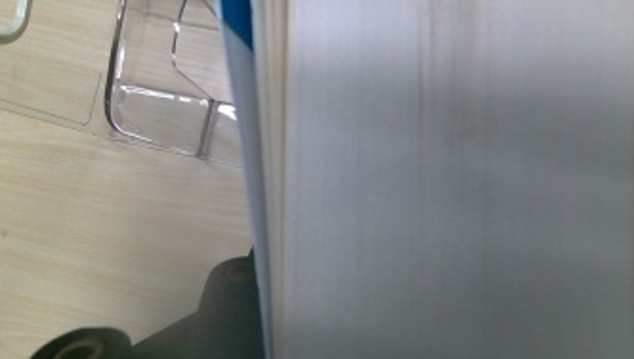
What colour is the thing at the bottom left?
Black
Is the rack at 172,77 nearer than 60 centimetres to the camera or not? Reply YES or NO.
YES.
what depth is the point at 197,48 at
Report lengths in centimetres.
Seen from the camera, the point at 197,48 lies at a depth of 32.5 centimetres.
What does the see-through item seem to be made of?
It seems to be made of clear plastic.
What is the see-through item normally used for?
Holding or displaying things
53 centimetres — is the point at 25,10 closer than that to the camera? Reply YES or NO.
YES.
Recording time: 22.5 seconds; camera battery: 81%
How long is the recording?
22.5 seconds
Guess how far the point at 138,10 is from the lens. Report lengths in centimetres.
The distance between the lens and the point at 138,10 is 33.2 centimetres.
